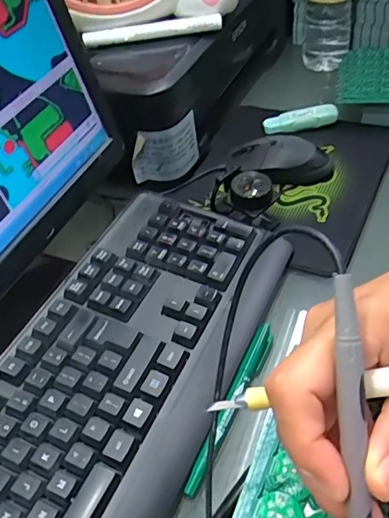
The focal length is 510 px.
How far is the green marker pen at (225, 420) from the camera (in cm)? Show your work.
Edges: (270, 324), (184, 496)
True size across the view ≈ 13.9 cm
Size in pixels = sqrt((270 - 184)^2 + (496 - 324)^2) = 192 px
Distance from the camera = focal length * true size / size in pixels = 510 * 13.9 / 192 = 36.9 cm
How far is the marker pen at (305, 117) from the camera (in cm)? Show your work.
Edges: (262, 127), (338, 112)
True size across the view ≈ 9.3 cm
Size in pixels = sqrt((338 - 262)^2 + (127 - 112)^2) = 77 px
Distance from the camera = focal length * true size / size in pixels = 510 * 9.3 / 77 = 61.6 cm
